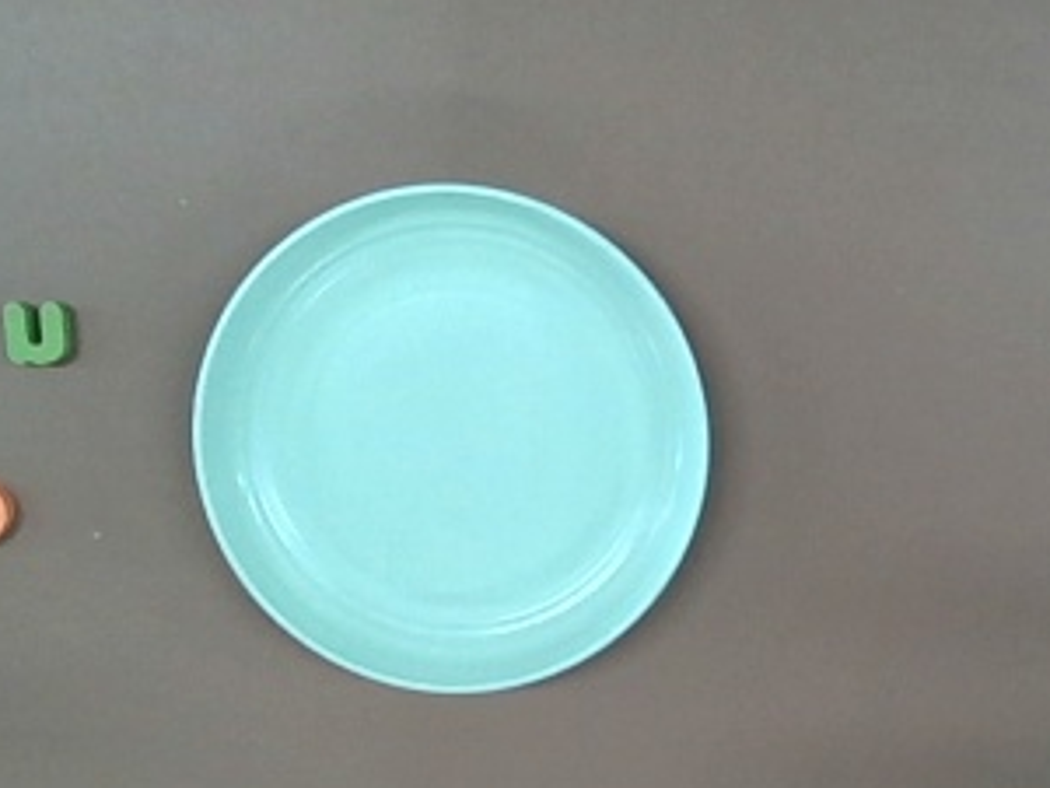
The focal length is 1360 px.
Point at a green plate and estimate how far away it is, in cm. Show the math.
Position in the image: (453, 436)
Edge pixels: (190, 439), (708, 439)
Size in pixels = 708 - 190 = 518 px
Physical size ≈ 20.0 cm
Depth = focal length × physical size / size in pixels = 1360 × 20.0 / 518 = 52.5 cm
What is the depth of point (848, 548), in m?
0.562
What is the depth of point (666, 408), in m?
0.532
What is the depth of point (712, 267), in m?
0.537
